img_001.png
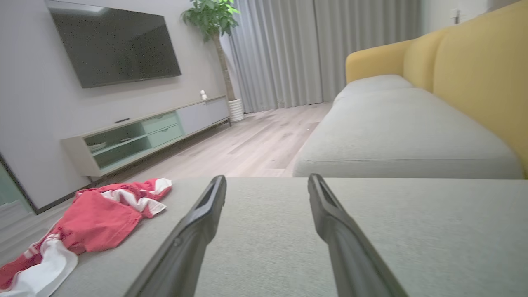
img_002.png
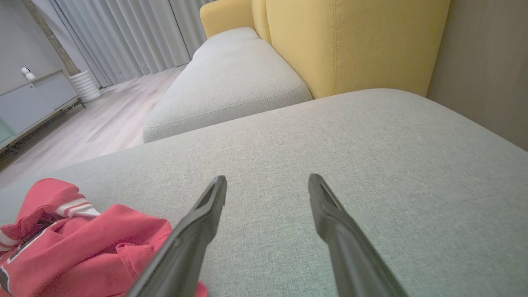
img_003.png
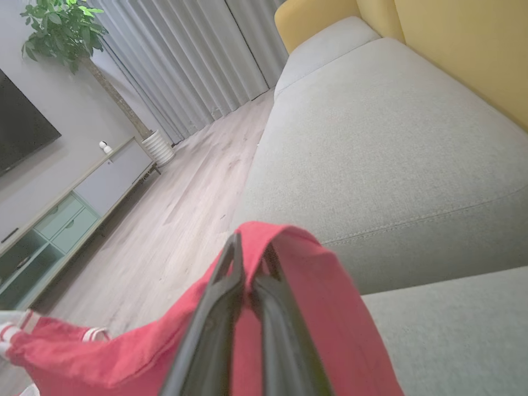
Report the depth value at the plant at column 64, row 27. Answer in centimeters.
256.6
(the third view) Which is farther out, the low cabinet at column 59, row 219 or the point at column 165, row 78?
point at column 165, row 78
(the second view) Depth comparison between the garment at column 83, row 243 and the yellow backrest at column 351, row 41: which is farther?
yellow backrest
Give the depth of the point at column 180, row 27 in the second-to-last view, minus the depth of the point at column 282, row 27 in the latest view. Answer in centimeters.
74.2
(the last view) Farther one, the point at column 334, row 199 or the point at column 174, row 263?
point at column 174, row 263
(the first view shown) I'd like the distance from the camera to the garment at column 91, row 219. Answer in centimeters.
35.9
